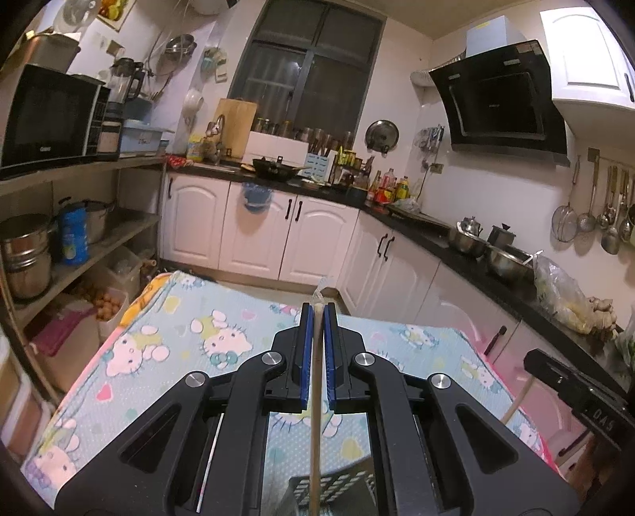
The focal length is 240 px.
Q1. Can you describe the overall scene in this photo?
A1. This is a home kitchen with pale cabinets, a dark countertop and a window on the back wall. A table covered with a cartoon-patterned cloth is in the middle, and a shelving unit stands on the left. The black jaws of a gripper are in the foreground, with a thin light-coloured stick between them.

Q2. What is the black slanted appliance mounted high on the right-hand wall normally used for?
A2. It is a range hood, used to draw away smoke, steam and smells from cooking.

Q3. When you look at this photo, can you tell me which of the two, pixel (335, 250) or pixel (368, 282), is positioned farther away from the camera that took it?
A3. Pixel (335, 250).

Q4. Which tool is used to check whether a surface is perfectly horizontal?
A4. A spirit level is used to check that.

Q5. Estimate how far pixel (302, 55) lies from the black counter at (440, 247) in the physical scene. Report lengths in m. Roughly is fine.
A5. 2.0m.

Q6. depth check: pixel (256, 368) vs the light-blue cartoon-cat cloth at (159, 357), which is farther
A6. The light-blue cartoon-cat cloth at (159, 357).

